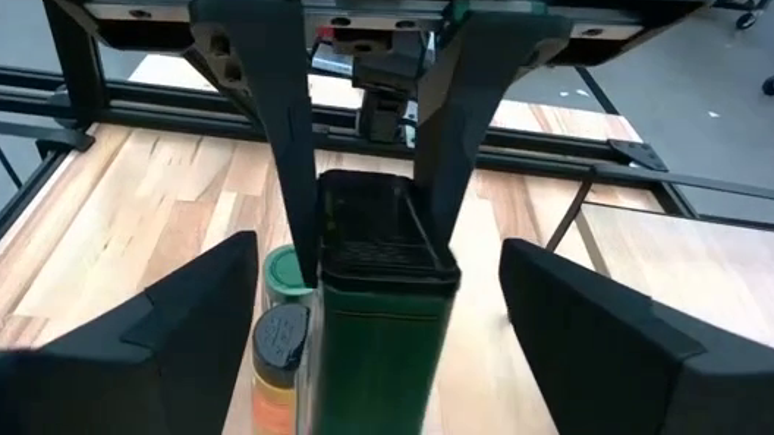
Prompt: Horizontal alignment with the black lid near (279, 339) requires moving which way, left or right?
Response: left

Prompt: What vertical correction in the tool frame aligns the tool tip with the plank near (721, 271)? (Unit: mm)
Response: down by 116 mm

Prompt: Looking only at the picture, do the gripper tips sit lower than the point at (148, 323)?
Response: no

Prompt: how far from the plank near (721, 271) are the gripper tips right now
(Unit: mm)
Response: roughly 325 mm

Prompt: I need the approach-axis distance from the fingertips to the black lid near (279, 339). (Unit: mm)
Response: roughly 132 mm

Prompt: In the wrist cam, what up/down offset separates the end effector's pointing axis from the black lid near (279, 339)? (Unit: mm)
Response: down by 133 mm

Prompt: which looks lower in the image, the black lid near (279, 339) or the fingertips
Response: the black lid near (279, 339)

